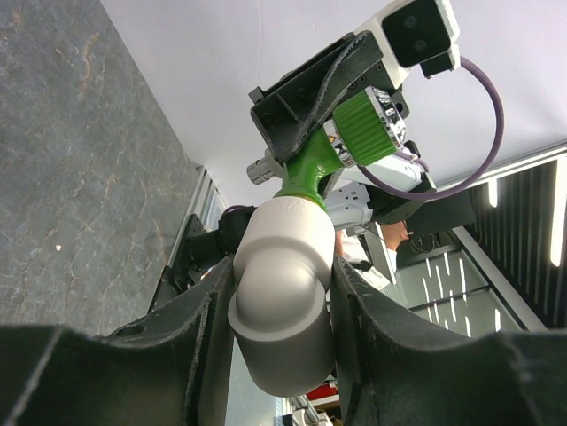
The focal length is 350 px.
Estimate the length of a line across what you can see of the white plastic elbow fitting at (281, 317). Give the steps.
True size ≈ 7.1 cm
Edges: (281, 197), (281, 396)
Size in pixels = 396 − 197 = 199 px
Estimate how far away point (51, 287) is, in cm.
33.8
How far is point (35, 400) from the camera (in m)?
0.029
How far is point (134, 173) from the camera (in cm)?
55.4
